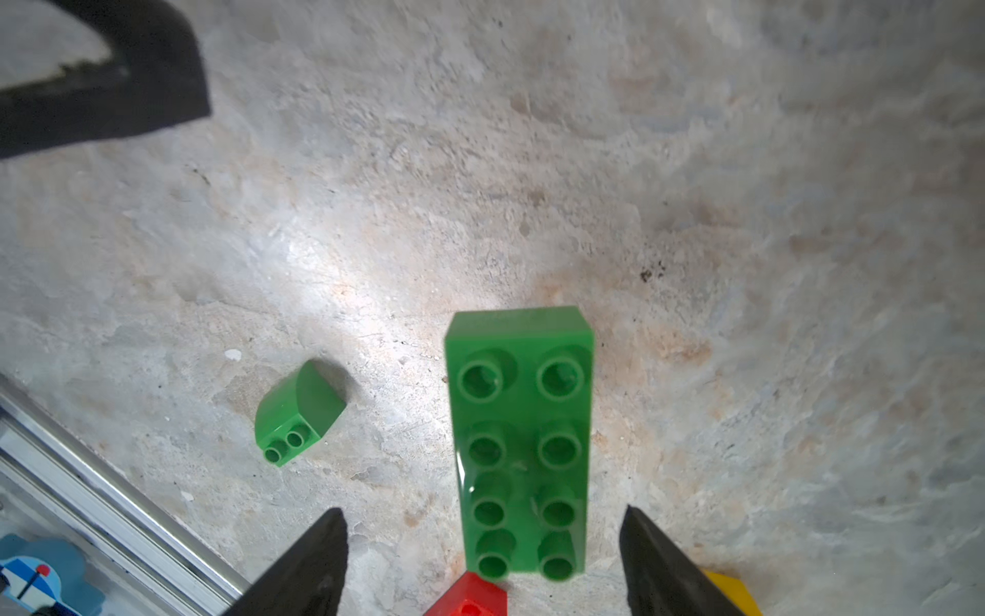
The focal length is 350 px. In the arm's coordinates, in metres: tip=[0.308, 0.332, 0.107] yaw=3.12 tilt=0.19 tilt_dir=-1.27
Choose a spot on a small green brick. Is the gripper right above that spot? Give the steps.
Small green brick: at (302, 407)
Spot straight below the gripper: (490, 378)
Offset right in the image ≈ -0.091 m
Offset up in the image ≈ -0.007 m
Image right, in the arm's axes = (cos(yaw), sin(yaw)) = (cos(3.12), sin(3.12)) = (-1.000, 0.022)
Image up, in the arm's axes = (-sin(yaw), cos(yaw)) = (-0.022, -1.000)
Move = offset right × image right + offset up × image up = -0.091 × (-1.000, 0.022) + (-0.007) × (-0.022, -1.000) = (0.091, 0.005) m
New position = tip + move = (0.308, 0.332) + (0.091, 0.005) = (0.399, 0.337) m
Length of the move = √(0.091² + 0.005²) = 0.091 m
Lined up (within 0.02 m)? 0.091 ≥ 0.02, so no
